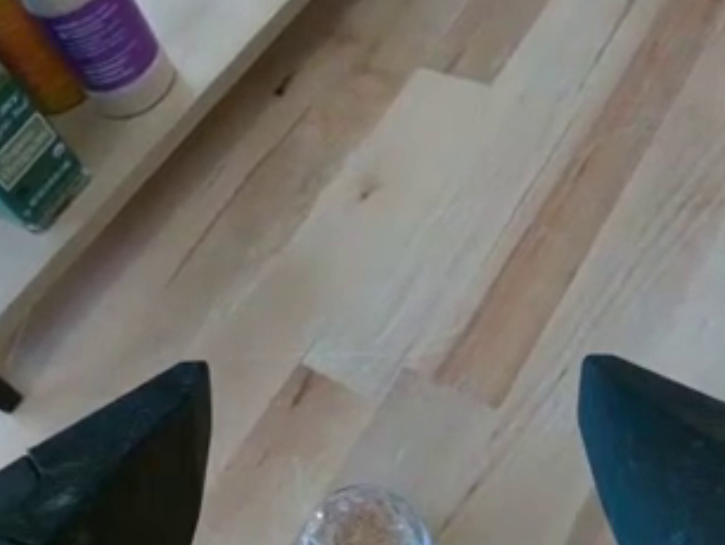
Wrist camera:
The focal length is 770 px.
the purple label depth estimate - 36.4 centimetres
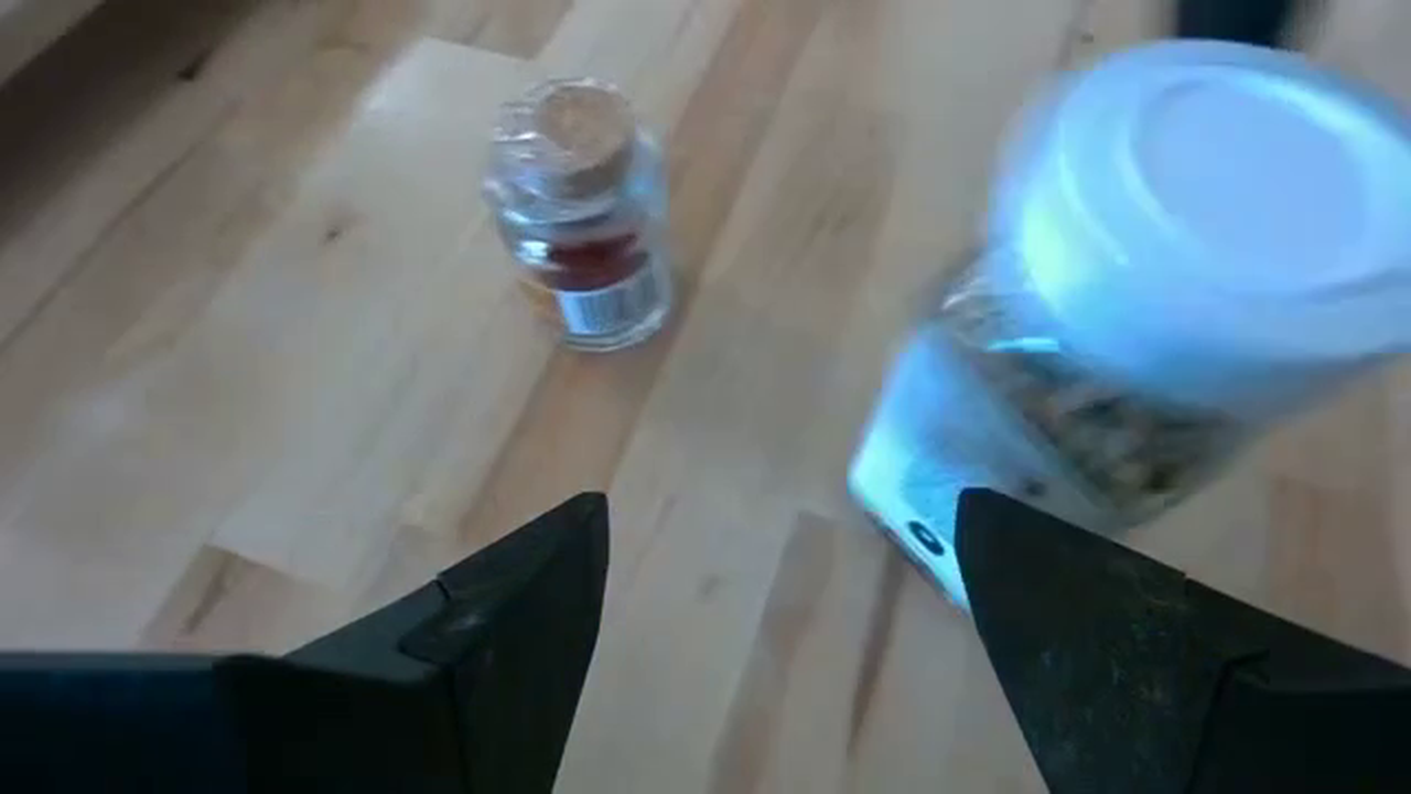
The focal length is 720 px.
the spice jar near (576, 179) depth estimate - 14.5 centimetres
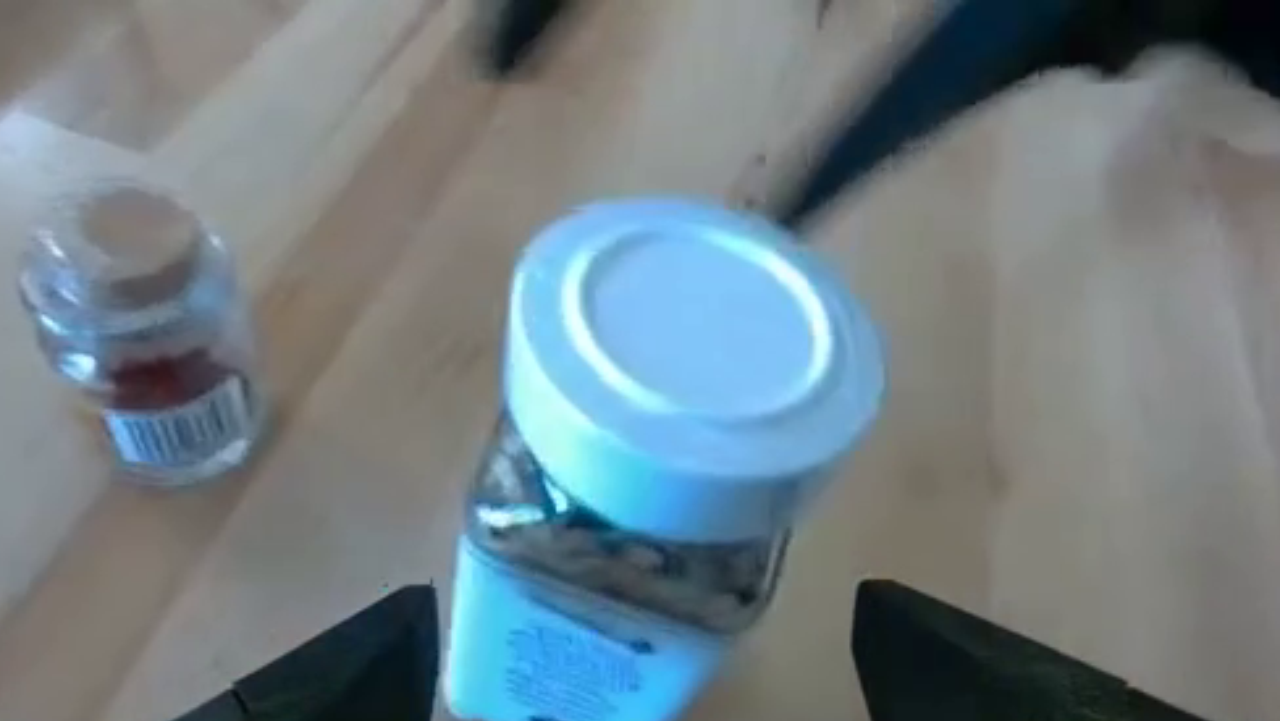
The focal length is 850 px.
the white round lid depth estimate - 9.6 centimetres
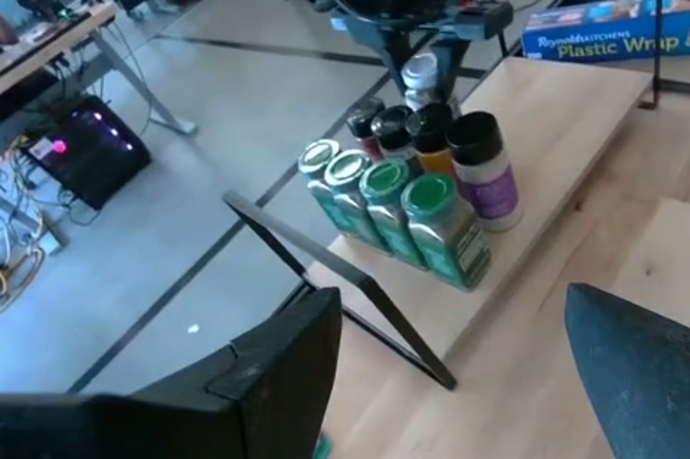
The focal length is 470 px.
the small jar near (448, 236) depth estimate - 36.2 centimetres
